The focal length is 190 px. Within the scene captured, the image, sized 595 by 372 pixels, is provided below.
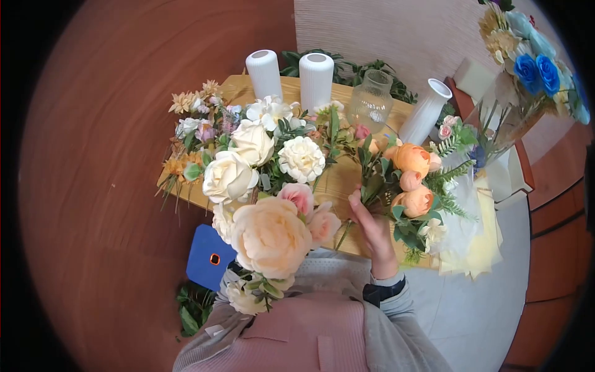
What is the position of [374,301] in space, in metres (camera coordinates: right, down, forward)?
(0.130, 0.226, 0.314)

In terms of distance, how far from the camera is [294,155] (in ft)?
0.540

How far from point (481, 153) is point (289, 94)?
79.4cm

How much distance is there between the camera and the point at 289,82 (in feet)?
2.286

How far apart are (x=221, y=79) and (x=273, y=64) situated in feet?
1.286

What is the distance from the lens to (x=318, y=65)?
436mm

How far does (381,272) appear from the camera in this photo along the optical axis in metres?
0.322

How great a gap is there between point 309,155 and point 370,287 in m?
0.292

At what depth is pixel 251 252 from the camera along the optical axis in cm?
12.8

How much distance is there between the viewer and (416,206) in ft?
0.630

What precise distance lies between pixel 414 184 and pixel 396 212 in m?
0.036

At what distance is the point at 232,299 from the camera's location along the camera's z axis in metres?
0.142

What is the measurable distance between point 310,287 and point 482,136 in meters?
0.822

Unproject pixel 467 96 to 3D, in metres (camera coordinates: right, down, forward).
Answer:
(1.399, -0.803, 1.094)

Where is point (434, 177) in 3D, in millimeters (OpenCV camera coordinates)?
(161, -13, 207)

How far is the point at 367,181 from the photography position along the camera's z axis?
1.017ft

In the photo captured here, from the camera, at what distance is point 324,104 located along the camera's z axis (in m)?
0.540

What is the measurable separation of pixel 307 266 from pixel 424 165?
53.9cm
